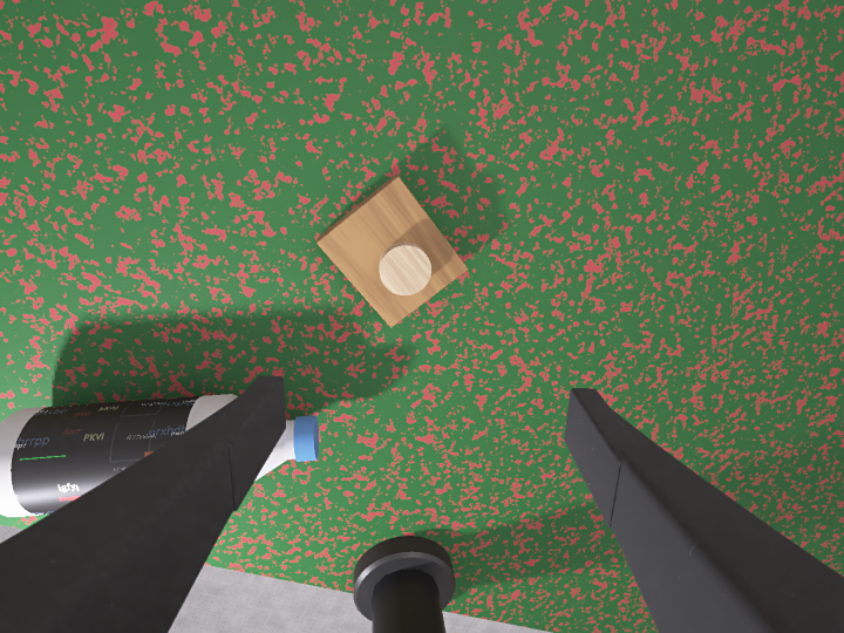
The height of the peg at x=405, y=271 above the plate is 1.1 centimeters.
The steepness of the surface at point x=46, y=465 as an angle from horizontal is 28°.
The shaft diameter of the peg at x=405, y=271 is 3.2 centimeters.
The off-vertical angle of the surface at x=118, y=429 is 31°.
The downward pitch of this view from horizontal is 68°.
